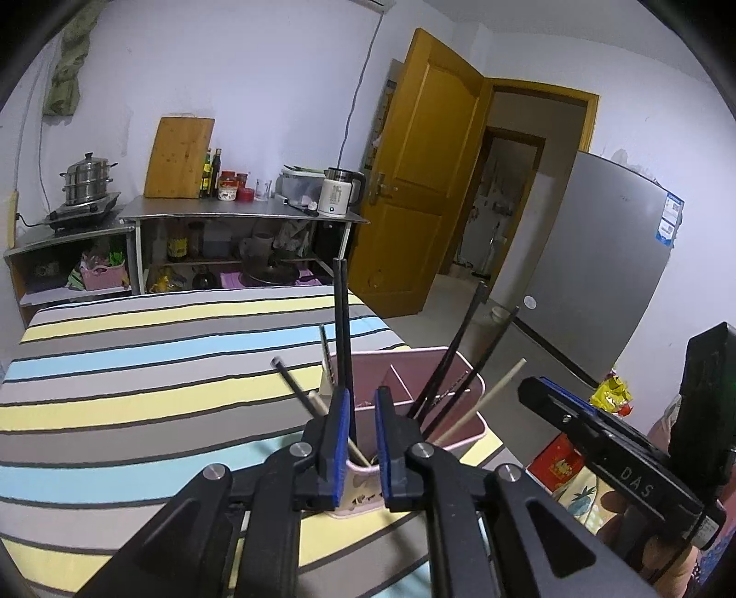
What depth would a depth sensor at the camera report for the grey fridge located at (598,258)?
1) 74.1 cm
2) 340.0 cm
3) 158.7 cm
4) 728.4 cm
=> 1
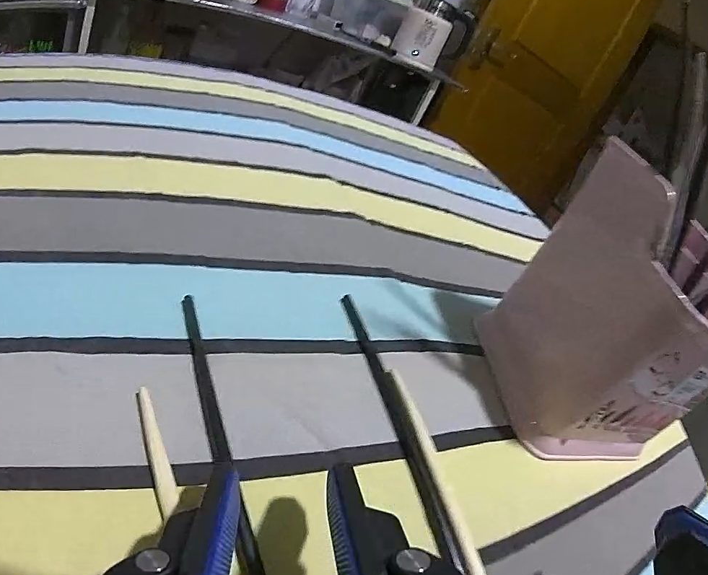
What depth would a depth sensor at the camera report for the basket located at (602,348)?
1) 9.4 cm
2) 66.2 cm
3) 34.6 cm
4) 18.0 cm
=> 4
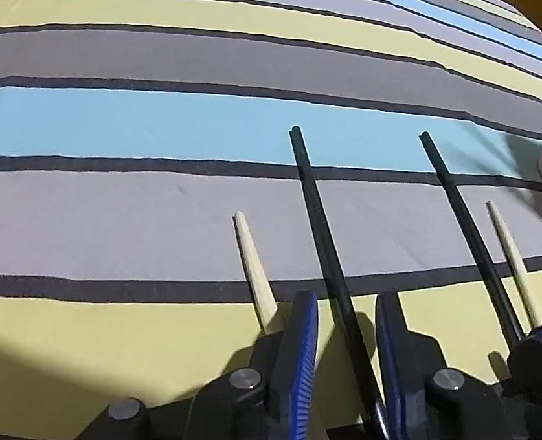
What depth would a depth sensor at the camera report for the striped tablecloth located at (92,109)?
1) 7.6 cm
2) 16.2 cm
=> 2
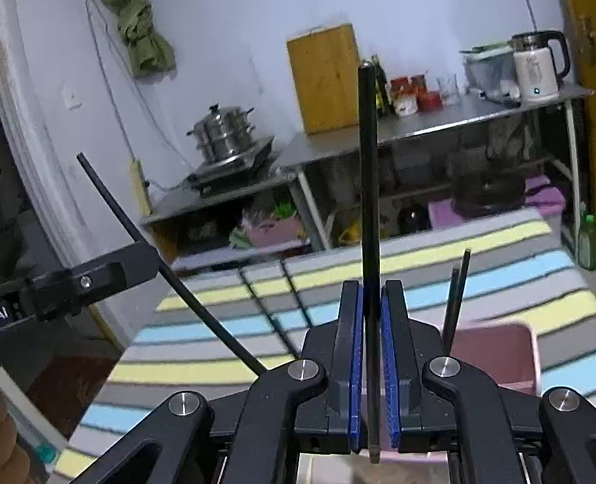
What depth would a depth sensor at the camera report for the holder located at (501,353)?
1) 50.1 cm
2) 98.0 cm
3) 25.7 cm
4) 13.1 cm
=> 3
